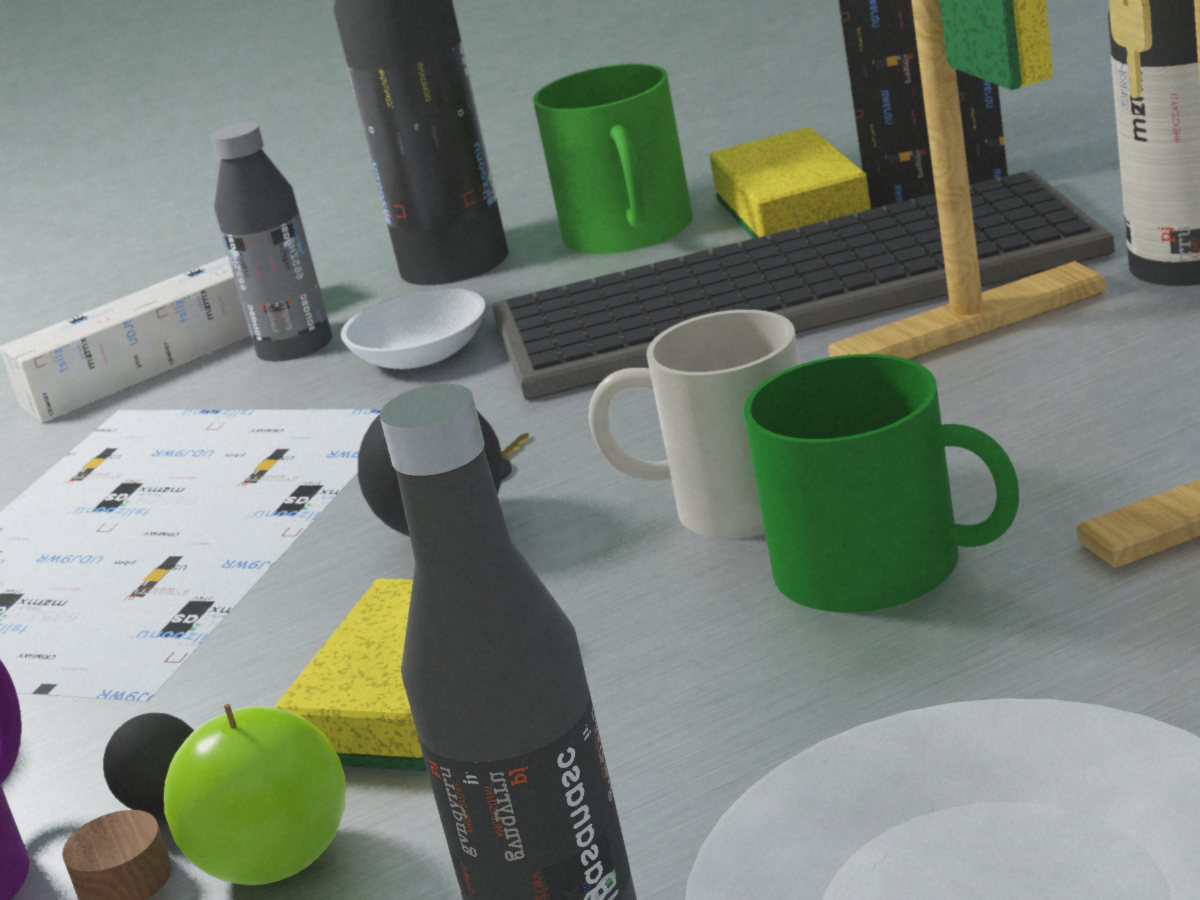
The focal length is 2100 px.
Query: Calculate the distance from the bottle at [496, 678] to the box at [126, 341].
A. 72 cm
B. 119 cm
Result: A
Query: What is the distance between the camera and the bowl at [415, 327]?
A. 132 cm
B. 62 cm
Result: A
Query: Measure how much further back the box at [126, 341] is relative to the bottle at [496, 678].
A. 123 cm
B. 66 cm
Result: B
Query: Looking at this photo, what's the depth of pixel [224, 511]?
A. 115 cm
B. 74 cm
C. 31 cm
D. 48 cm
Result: A
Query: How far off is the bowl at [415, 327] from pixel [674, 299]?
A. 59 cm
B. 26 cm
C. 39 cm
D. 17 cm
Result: D
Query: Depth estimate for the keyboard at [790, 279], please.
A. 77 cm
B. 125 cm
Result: B
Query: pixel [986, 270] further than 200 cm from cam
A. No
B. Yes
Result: A
